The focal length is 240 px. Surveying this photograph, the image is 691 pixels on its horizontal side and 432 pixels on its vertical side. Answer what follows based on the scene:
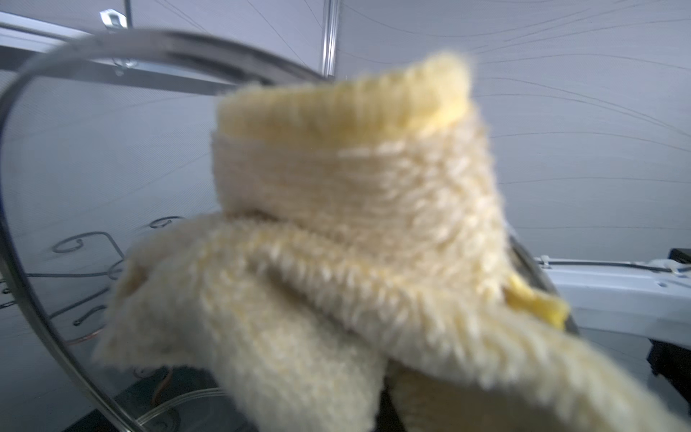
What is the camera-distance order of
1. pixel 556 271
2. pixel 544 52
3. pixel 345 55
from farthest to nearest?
pixel 345 55, pixel 544 52, pixel 556 271

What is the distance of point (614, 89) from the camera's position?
1.438ft

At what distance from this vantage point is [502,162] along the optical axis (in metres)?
0.556

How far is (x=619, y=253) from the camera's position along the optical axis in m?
0.483

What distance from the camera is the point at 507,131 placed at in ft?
1.762

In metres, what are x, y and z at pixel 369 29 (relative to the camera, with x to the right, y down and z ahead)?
(0.073, -0.455, 0.651)

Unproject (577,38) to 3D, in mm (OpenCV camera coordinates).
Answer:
(438, -299, 449)

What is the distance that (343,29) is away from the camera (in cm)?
69.1

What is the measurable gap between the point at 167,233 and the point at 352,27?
2.568ft

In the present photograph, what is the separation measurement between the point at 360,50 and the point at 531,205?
57.2 cm

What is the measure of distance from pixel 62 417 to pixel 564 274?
2.479 ft

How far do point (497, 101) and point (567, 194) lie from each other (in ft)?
0.774

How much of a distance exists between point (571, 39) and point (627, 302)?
48.3 cm

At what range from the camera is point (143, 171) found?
0.430 m

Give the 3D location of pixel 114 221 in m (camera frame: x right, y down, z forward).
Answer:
(-0.387, 0.019, 0.409)

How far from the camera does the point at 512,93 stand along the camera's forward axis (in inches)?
20.41

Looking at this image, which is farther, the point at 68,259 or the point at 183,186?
the point at 183,186

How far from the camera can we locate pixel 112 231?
1.341 ft

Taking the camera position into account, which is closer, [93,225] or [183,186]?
[93,225]

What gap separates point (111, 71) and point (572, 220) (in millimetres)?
867

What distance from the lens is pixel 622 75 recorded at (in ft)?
1.411

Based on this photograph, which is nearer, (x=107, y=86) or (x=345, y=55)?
(x=107, y=86)

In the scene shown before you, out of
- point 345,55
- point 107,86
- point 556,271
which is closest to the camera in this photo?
point 556,271
